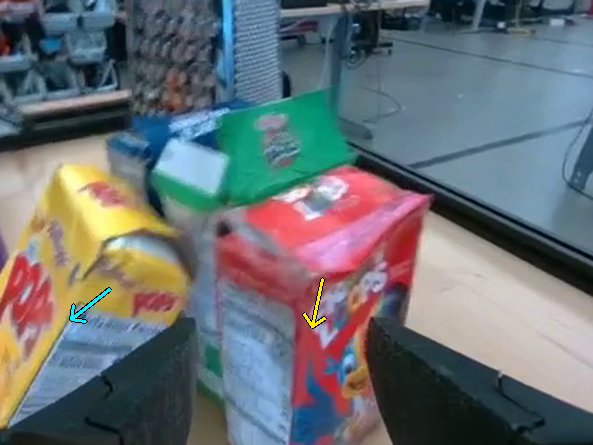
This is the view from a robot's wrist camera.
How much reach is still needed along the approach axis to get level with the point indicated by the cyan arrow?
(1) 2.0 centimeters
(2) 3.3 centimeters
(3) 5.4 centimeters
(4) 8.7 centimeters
(2)
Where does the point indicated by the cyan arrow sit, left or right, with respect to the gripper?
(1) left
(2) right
(1)
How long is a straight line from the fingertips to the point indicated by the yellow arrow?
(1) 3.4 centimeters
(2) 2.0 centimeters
(1)
